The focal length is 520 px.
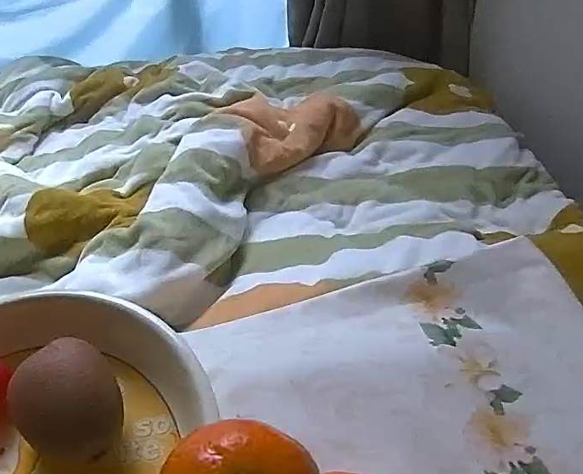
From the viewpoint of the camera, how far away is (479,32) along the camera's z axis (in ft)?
3.82

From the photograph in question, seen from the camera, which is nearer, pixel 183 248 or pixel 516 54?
pixel 183 248

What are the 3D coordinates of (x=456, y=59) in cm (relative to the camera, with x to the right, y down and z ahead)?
(42.6, -47.6, 125.3)

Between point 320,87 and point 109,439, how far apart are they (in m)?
0.87

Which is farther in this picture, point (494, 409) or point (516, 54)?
point (516, 54)

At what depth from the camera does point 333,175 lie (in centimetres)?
76.3

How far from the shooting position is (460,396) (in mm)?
253

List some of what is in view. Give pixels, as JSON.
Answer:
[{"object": "striped floral quilt", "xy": [150, 186]}]

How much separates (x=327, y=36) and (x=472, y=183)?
708mm

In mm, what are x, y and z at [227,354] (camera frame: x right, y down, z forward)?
(-35, 64, 279)

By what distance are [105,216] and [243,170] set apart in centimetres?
19.5

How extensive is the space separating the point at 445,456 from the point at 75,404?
0.17 metres

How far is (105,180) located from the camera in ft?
2.48

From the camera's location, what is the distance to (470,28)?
119.0 centimetres

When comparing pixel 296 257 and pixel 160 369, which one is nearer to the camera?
pixel 160 369

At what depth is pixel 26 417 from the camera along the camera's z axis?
0.20 meters

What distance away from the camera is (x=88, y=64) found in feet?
4.29

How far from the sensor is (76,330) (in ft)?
0.86
